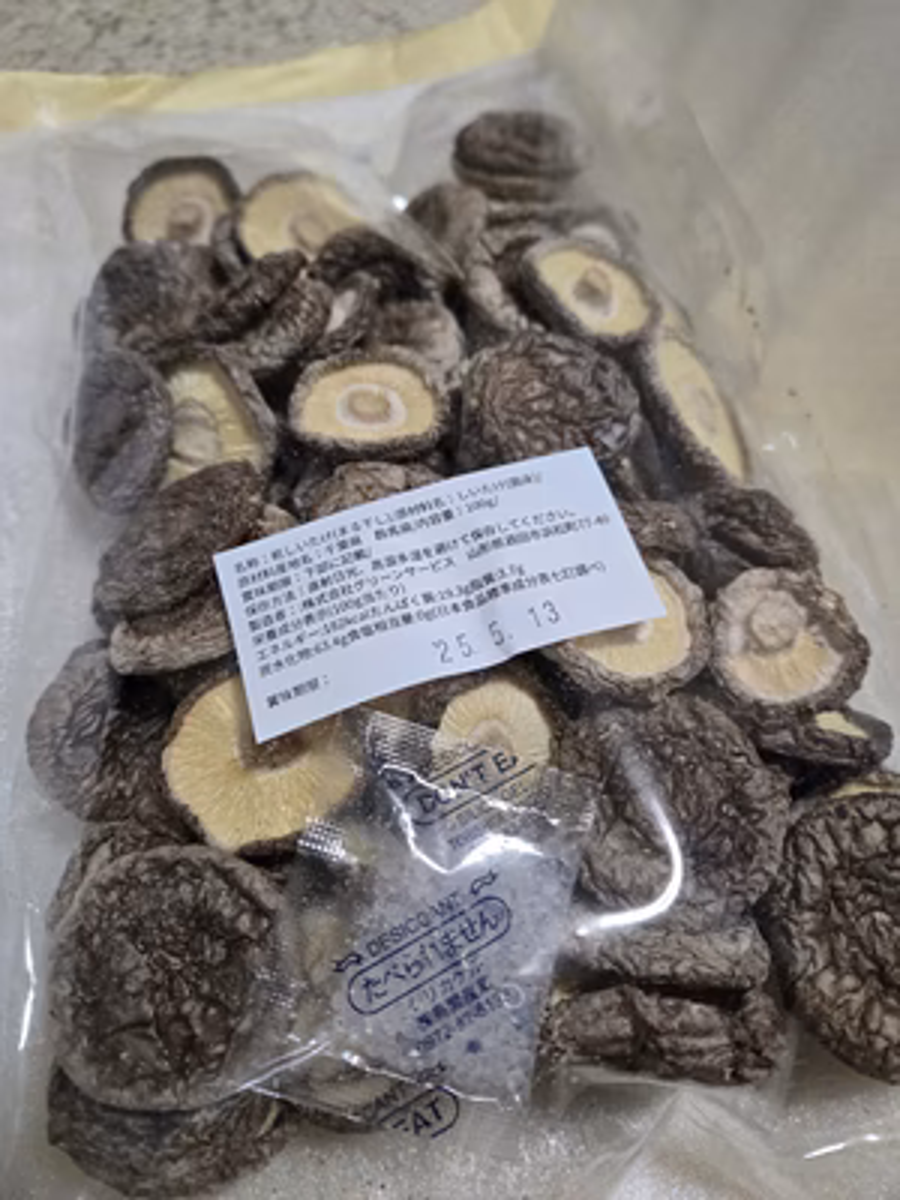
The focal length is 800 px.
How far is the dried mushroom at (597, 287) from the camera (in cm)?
22.5
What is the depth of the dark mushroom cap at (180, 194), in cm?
25.1
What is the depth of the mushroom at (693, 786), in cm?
16.4
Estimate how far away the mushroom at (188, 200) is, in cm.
25.1
